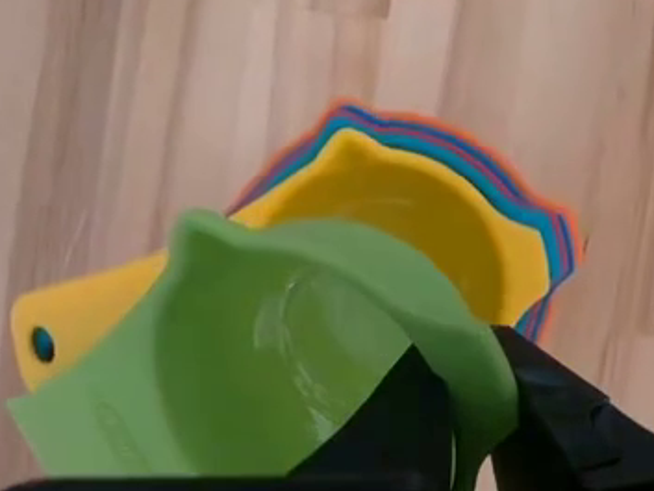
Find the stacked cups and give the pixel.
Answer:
[380, 226]

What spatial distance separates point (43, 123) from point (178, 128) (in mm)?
49

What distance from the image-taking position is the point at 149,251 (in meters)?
0.221

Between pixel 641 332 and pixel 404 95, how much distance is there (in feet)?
0.377

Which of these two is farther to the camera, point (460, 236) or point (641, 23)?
point (641, 23)

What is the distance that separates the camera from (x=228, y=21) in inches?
8.35

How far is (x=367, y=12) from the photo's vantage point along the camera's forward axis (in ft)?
0.667

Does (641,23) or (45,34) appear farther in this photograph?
(45,34)

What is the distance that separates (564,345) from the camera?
19.7 centimetres

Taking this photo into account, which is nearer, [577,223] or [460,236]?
[460,236]

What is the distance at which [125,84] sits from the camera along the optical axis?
220 millimetres

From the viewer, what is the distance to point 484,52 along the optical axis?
0.646ft

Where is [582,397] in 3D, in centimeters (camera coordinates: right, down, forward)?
(3.3, 1.9, 7.3)

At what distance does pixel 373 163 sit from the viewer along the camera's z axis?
13.8cm

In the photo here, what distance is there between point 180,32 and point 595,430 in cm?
19.5

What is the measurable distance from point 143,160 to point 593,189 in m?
0.156

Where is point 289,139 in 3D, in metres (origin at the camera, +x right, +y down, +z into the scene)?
(-0.012, -0.036, 0.210)

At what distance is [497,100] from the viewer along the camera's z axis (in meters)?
0.197
